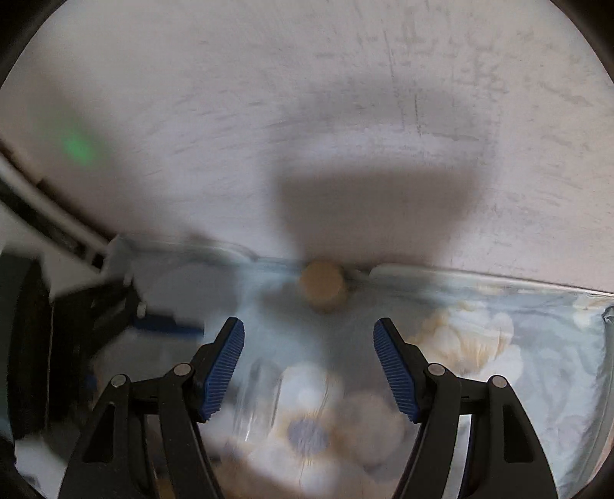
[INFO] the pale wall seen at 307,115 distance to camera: 0.07 metres
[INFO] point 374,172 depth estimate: 0.09 metres
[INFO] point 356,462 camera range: 0.13 metres
